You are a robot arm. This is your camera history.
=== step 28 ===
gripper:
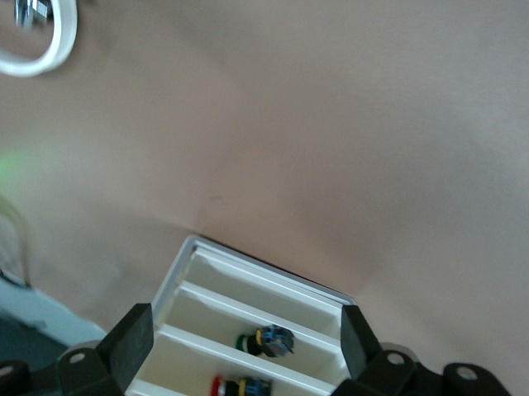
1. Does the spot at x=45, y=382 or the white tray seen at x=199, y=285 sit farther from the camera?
white tray seen at x=199, y=285
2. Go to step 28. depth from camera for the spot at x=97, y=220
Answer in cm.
52.0
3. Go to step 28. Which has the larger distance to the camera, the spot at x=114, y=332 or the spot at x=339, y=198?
spot at x=339, y=198
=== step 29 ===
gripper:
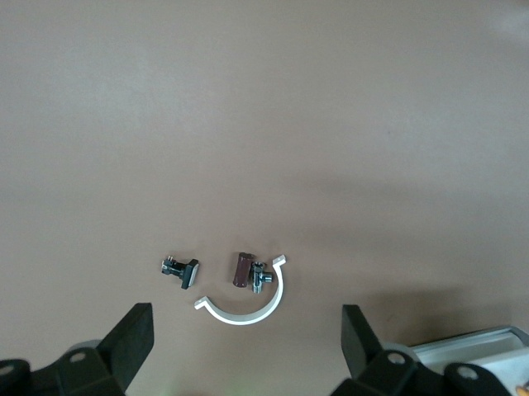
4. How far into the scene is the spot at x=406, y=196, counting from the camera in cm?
61.8
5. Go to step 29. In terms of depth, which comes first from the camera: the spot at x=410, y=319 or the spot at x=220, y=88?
spot at x=220, y=88
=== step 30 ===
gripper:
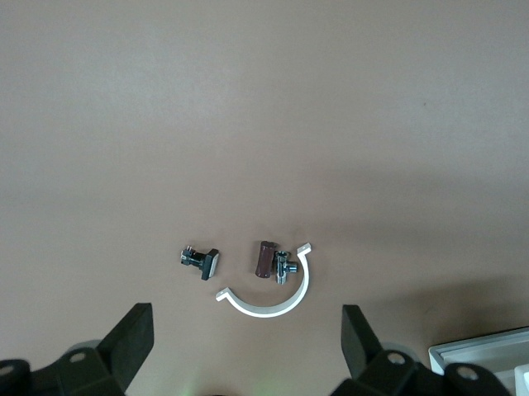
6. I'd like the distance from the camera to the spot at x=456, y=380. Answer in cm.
9.3
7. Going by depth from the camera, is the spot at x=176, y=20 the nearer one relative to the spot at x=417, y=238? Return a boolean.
True
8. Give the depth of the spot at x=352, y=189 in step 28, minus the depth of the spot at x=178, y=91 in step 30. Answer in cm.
-12.5
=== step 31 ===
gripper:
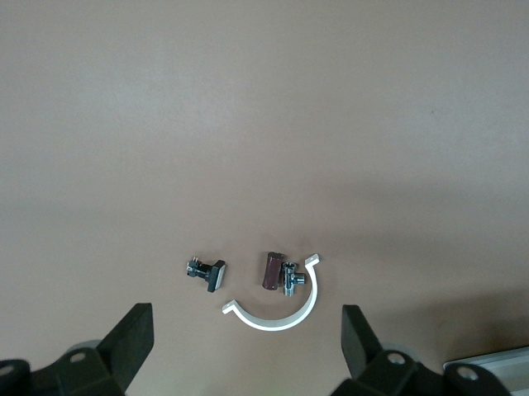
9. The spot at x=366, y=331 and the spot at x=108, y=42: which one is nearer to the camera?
spot at x=366, y=331
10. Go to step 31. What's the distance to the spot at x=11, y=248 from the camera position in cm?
59.2
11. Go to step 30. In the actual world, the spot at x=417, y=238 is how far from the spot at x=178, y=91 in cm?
49.1
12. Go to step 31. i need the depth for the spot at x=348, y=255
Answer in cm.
56.9
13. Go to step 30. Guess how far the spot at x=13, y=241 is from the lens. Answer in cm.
59.3
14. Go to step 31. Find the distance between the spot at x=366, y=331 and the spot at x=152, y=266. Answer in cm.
53.2
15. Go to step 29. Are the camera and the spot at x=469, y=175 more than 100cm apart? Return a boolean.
False
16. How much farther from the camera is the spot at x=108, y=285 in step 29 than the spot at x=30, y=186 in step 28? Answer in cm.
11.8
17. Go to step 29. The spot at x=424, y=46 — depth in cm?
56.4
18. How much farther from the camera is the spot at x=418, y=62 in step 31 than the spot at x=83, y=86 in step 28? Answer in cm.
11.6
